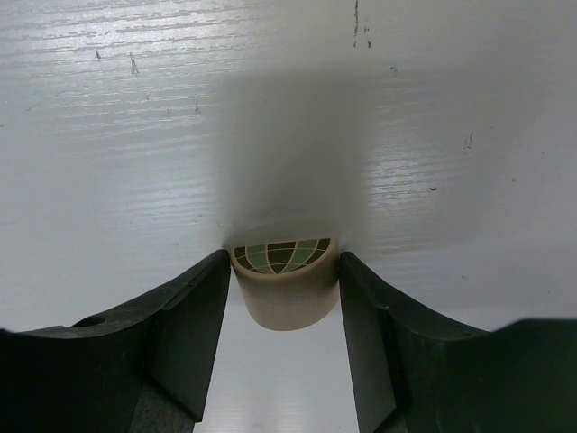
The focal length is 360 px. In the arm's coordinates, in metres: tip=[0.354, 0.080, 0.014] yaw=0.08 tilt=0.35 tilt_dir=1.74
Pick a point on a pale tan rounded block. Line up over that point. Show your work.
Pale tan rounded block: pixel (289, 301)
Going straight down, the gripper lands at: (282, 259)
Gap right in the image ≈ 0.005 m
Gap up in the image ≈ -0.002 m
Image right, in the arm's axes = (cos(yaw), sin(yaw)) = (cos(0.08), sin(0.08)) = (0.997, 0.080)
Image up, in the arm's axes = (-sin(yaw), cos(yaw)) = (-0.080, 0.997)
Move = gap right × image right + gap up × image up = 0.005 × (0.997, 0.080) + (-0.002) × (-0.080, 0.997) = (0.005, -0.002) m
New position = tip + move = (0.354, 0.080) + (0.005, -0.002) = (0.359, 0.078) m
Length of the move = √(0.005² + (-0.002)²) = 0.005 m
Already lined up (within 0.02 m)? 0.005 < 0.02, so yes
